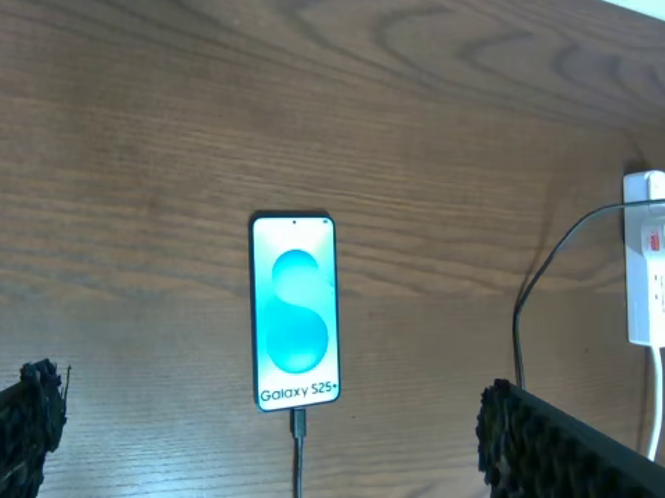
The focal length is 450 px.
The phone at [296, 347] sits 281 millimetres from the gripper's fingertips.
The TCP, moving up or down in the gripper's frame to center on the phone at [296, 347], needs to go 164 millimetres down.
